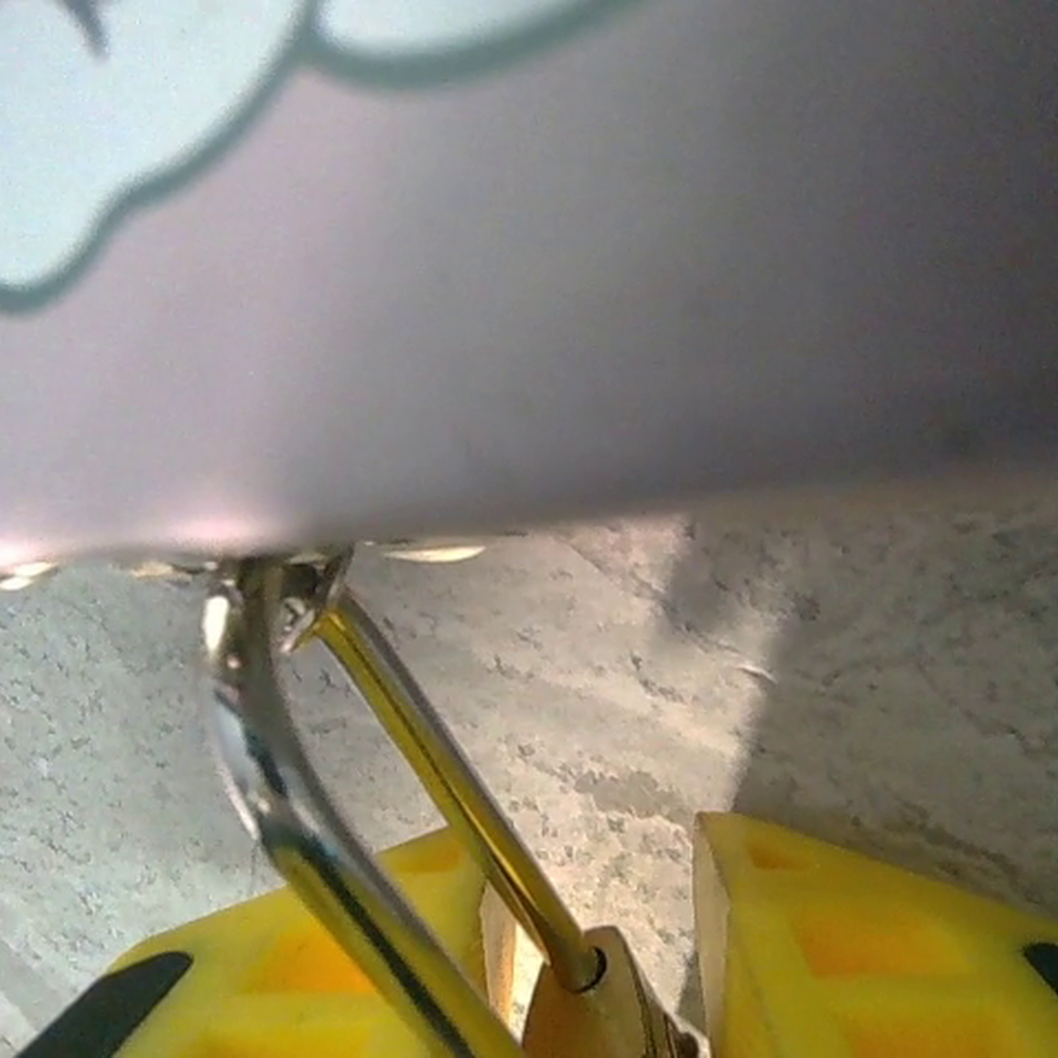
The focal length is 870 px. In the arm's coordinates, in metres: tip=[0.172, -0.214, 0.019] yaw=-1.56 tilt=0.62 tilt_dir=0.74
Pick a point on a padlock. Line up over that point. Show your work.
Padlock: pixel (587, 1003)
Going straight down, the gripper lands at: (627, 832)
Offset right in the image ≈ 0.004 m
Offset up in the image ≈ -0.010 m
Image right, in the arm's axes = (cos(yaw), sin(yaw)) = (cos(-1.56), sin(-1.56)) = (0.011, -1.000)
Image up, in the arm's axes = (-sin(yaw), cos(yaw)) = (1.000, 0.011)
Move = offset right × image right + offset up × image up = 0.004 × (0.011, -1.000) + (-0.010) × (1.000, 0.011) = (-0.010, -0.004) m
New position = tip + move = (0.172, -0.214) + (-0.010, -0.004) = (0.162, -0.218) m
Length of the move = √((-0.010)² + (-0.004)²) = 0.011 m
Lined up before moving (within 0.02 m)? 0.011 < 0.02, so yes
